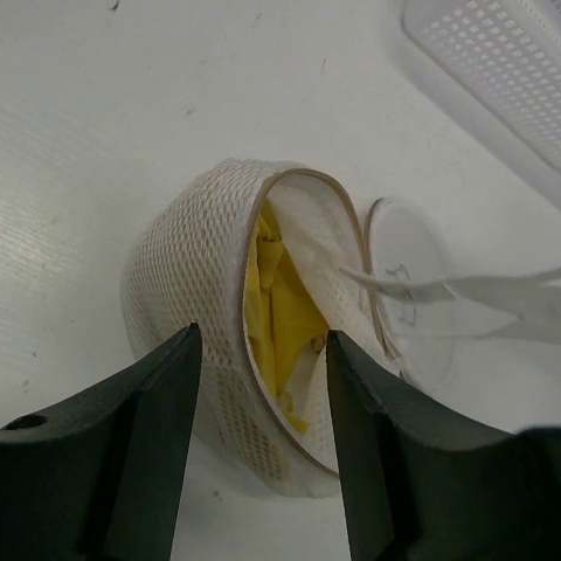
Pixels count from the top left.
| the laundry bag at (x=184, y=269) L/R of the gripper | left |
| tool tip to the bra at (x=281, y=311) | 5.1 inches |
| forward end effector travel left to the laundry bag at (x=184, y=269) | 1.7 inches |
